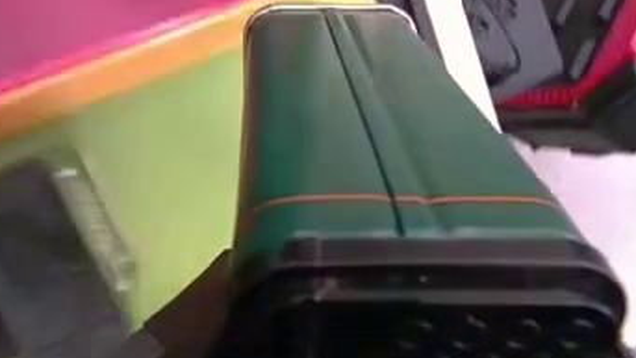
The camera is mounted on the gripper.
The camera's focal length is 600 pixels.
What's the camera's distance to the dark green-black box at x=390, y=134? Answer: 82 millimetres
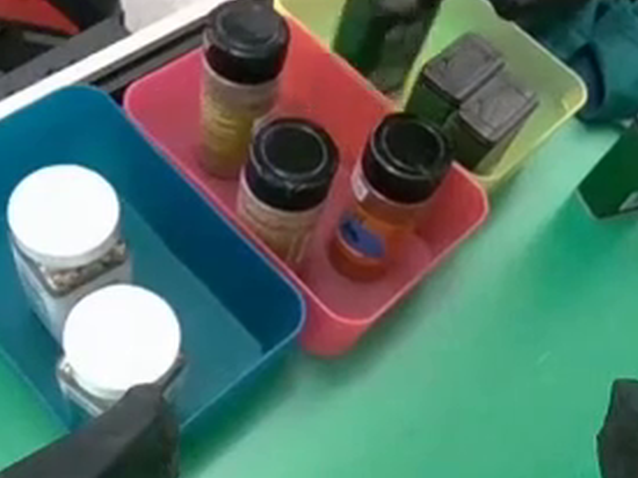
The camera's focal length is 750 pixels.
What's the camera's distance to the pink bin at x=172, y=100? Answer: 454 millimetres
